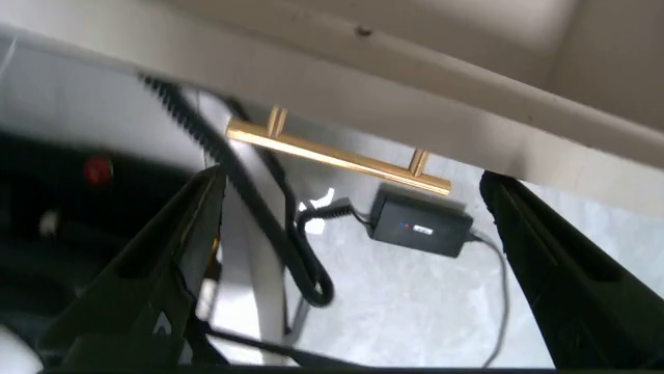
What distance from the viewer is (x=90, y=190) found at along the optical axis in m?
0.418

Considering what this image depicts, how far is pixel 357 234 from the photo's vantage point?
0.748 meters

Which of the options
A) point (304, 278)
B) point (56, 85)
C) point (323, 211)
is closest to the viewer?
point (56, 85)

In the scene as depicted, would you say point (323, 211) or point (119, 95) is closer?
point (119, 95)

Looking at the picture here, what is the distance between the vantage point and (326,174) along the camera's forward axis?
0.691 metres

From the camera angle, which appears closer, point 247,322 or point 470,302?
point 247,322

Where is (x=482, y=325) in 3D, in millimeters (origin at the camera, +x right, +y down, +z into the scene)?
(402, 369, 886)

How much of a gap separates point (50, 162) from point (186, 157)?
160mm

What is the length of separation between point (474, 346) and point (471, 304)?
151 mm

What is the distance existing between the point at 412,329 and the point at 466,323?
142 millimetres

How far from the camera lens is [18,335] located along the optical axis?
227 mm

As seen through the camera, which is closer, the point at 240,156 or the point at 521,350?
the point at 240,156

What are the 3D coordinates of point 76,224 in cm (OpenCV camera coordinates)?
(-32.7, 5.1, 43.5)

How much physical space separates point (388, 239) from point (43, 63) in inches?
24.34

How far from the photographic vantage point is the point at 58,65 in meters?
0.365

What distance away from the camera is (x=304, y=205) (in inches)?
28.08

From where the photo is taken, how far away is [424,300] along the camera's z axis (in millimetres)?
838

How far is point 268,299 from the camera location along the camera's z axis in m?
0.497

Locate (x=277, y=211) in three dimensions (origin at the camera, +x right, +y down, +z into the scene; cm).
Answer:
(-7.0, 3.5, 45.5)

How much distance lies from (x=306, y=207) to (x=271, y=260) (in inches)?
9.82

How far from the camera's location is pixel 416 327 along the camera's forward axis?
87.2 centimetres

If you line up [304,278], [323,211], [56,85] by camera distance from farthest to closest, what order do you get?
[323,211] → [304,278] → [56,85]

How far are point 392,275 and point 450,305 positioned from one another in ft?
0.617
